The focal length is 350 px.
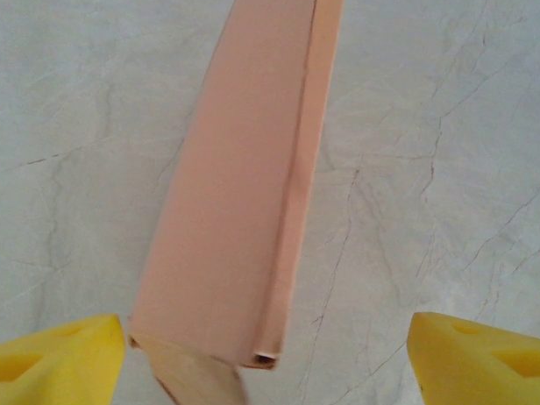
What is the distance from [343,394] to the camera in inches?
7.22

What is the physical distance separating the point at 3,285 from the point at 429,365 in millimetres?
205

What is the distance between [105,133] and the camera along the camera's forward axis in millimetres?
216

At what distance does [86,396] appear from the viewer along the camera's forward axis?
0.075 meters

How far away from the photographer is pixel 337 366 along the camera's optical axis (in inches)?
7.38

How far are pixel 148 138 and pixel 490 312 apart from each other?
0.237 meters

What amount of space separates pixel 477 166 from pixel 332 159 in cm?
10.5

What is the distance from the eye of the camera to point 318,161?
229 mm

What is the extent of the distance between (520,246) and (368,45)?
180 millimetres

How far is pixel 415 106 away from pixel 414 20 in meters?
0.087

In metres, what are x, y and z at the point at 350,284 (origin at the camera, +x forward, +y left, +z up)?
(0.204, -0.047, -0.048)

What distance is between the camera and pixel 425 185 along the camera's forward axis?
0.765ft

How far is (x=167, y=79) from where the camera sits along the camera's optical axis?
236 millimetres

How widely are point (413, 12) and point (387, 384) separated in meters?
0.283

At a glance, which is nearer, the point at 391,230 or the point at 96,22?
the point at 391,230

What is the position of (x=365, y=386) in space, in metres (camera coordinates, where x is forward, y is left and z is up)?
(0.186, -0.052, -0.099)

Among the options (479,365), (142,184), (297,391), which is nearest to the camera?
(479,365)

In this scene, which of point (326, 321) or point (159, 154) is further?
point (159, 154)

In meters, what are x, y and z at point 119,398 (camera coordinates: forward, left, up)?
(0.169, 0.075, -0.098)

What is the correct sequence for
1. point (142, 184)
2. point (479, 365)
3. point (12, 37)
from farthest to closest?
point (12, 37), point (142, 184), point (479, 365)

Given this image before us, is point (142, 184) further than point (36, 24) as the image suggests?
No

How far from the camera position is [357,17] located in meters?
0.278

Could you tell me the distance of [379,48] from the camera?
0.885 feet
